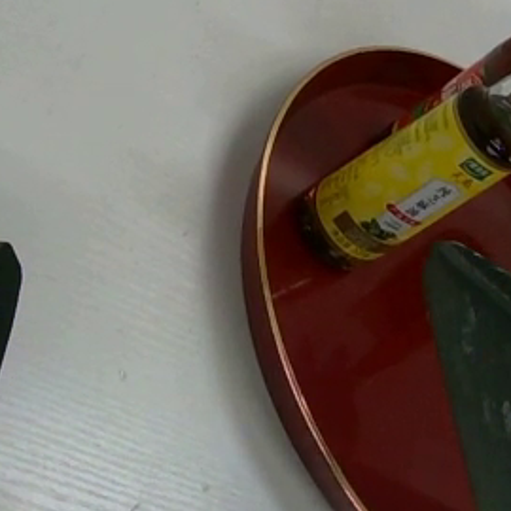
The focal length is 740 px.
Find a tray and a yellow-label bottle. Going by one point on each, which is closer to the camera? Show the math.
Tray: pixel (345, 351), depth ≈ 32.8 cm
Yellow-label bottle: pixel (468, 142), depth ≈ 27.5 cm
Comparison: 27.5 < 32.8
Answer: yellow-label bottle
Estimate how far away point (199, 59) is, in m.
0.369
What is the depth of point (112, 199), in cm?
30.3
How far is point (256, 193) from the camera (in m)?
0.319
